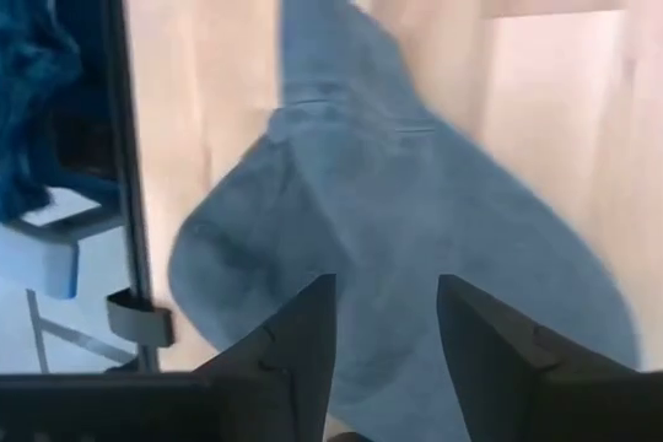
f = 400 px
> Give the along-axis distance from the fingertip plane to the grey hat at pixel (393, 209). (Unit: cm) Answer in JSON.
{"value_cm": 8.2}
